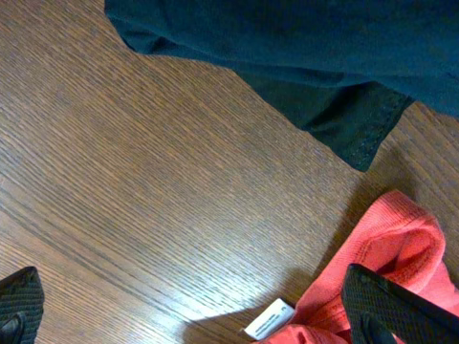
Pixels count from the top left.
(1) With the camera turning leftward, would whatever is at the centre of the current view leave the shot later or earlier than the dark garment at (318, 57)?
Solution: later
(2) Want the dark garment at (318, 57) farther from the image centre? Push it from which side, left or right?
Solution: left
